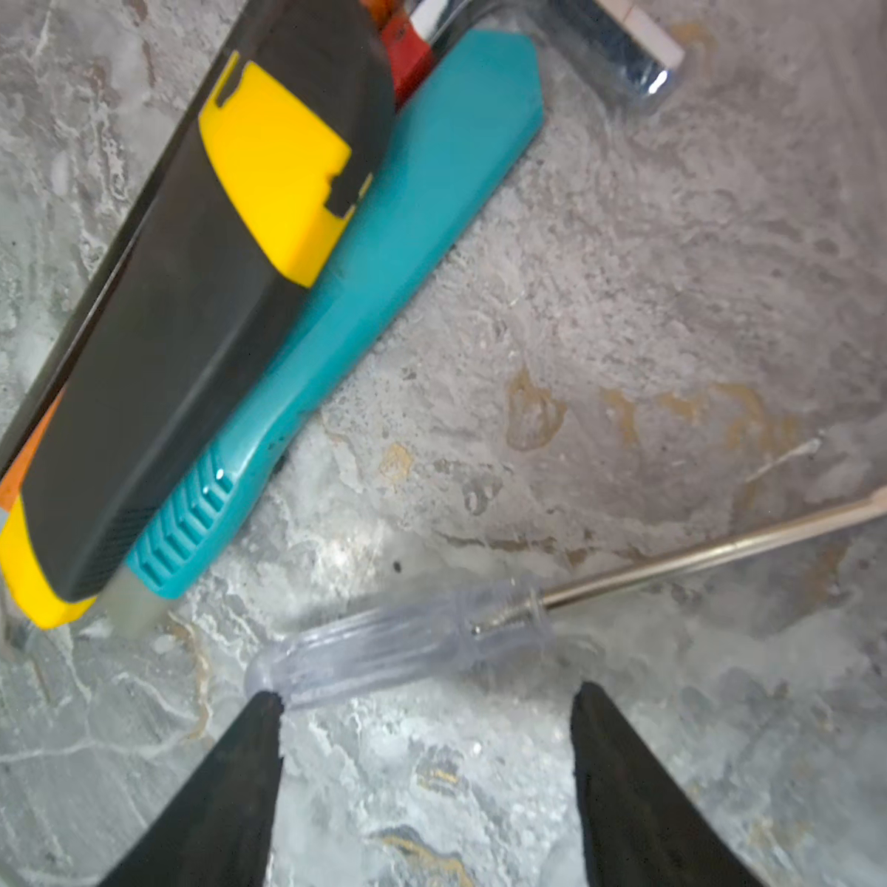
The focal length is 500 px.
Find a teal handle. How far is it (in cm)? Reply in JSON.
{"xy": [467, 124], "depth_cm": 9.9}
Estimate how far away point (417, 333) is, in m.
0.116
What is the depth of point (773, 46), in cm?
9.4
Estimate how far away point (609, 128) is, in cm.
10.2
